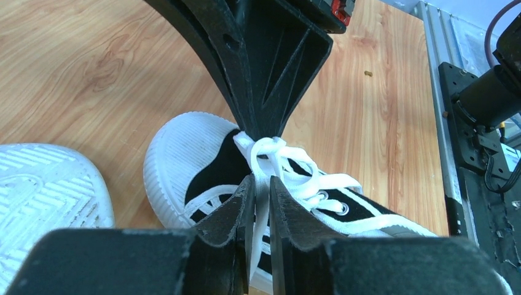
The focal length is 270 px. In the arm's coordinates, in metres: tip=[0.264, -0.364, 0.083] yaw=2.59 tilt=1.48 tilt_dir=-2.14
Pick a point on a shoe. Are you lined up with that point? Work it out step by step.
Shoe: pixel (54, 196)
Spot straight below the gripper: (241, 222)
Gap right in the picture ≈ -0.109 m
Gap up in the picture ≈ -0.011 m, ignoring height (the point only appears above the landing spot because of the viewpoint)
Picture right, in the arm's axes = (cos(yaw), sin(yaw)) = (cos(2.59), sin(2.59)) = (-0.852, 0.524)
Picture up, in the arm's axes = (-sin(yaw), cos(yaw)) = (-0.524, -0.852)
Move = gap right · picture right + gap up · picture up = -0.109 · (-0.852, 0.524) + (-0.011) · (-0.524, -0.852) = (0.099, -0.048) m
Target = tip + move = (0.264, -0.364) + (0.099, -0.048) = (0.363, -0.412) m
Length of the move = √(0.099² + (-0.048)²) = 0.110 m
Lined up (within 0.02 m)? 0.110 ≥ 0.02, so no
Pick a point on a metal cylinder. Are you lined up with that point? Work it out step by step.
Metal cylinder: pixel (491, 96)
Spot straight below the gripper: (241, 222)
Gap right in the picture ≈ 0.294 m
Gap up in the picture ≈ 0.169 m
Picture right, in the arm's axes = (cos(yaw), sin(yaw)) = (cos(2.59), sin(2.59)) = (-0.852, 0.524)
Picture up, in the arm's axes = (-sin(yaw), cos(yaw)) = (-0.524, -0.852)
Move = gap right · picture right + gap up · picture up = 0.294 · (-0.852, 0.524) + 0.169 · (-0.524, -0.852) = (-0.339, 0.010) m
Target = tip + move = (0.264, -0.364) + (-0.339, 0.010) = (-0.075, -0.354) m
Length of the move = √((-0.339)² + 0.010²) = 0.339 m
Lined up (within 0.02 m)? 0.339 ≥ 0.02, so no
